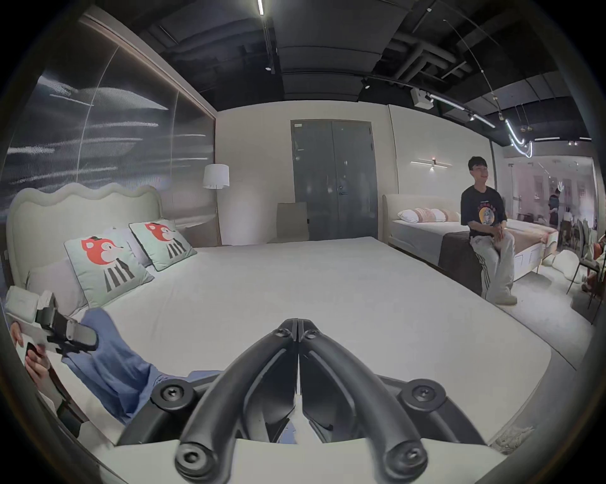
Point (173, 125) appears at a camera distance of one hundred fifty-one centimetres.
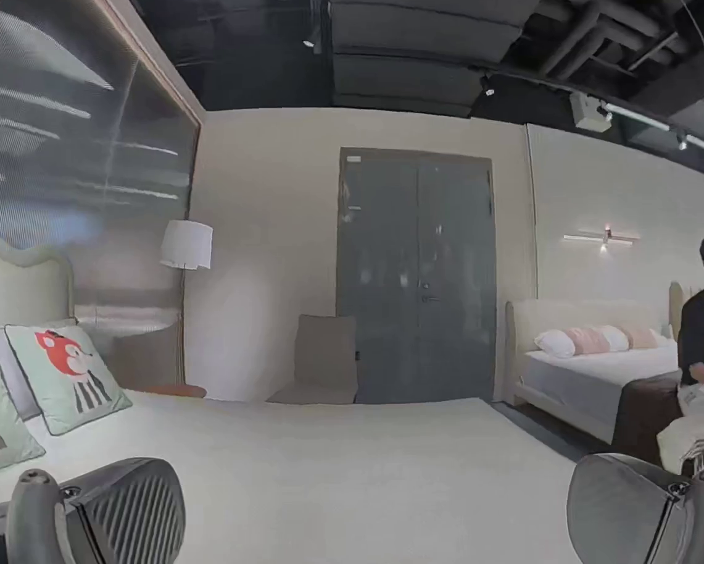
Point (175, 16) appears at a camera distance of two hundred sixty-four centimetres.
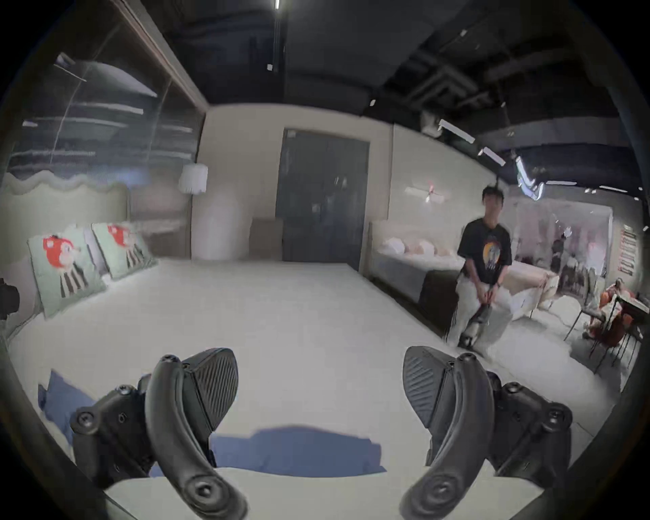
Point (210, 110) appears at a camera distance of two hundred twenty-one centimetres.
